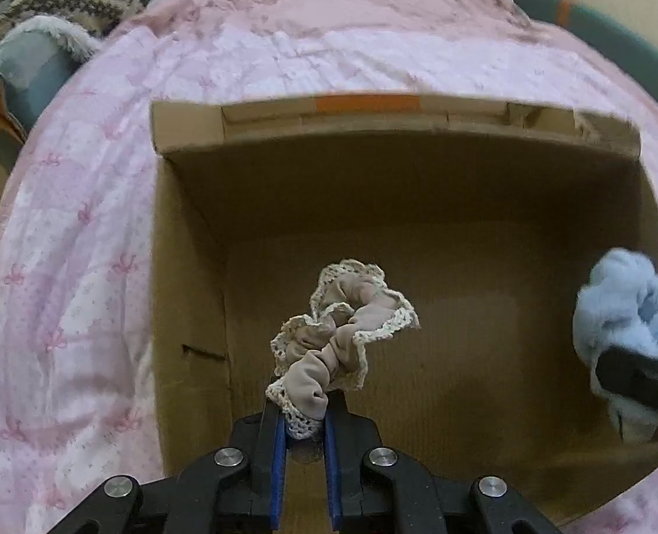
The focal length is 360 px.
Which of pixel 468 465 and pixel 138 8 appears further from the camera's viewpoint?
pixel 138 8

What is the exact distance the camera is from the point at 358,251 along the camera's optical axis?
0.779 ft

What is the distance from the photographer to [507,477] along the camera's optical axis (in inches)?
7.30

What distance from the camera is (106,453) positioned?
180 mm

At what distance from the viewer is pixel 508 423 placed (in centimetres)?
20.2

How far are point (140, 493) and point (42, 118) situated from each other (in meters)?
0.445

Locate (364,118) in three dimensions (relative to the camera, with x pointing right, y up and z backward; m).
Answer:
(0.033, 0.136, -0.308)

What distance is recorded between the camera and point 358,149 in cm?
15.5

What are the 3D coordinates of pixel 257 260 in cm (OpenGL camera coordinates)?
(-4.7, 0.5, -23.3)

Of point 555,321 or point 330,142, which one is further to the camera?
point 555,321

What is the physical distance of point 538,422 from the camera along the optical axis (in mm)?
202

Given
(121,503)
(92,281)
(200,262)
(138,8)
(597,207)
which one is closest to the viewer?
(121,503)

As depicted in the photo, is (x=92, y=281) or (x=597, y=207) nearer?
(x=597, y=207)

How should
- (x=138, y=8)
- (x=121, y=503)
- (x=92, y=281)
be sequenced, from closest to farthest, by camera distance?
(x=121, y=503) → (x=92, y=281) → (x=138, y=8)

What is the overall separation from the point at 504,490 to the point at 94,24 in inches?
28.61

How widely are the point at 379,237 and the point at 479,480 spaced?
189mm

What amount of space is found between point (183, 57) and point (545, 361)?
2.146 ft

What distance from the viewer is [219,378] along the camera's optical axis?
0.626 ft

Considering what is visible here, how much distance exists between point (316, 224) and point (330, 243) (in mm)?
18

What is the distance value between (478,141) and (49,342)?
0.319 metres

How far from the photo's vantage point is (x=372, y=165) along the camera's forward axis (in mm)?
169

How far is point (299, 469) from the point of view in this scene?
184 mm

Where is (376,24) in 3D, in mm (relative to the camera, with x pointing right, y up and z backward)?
(129, 613, -756)
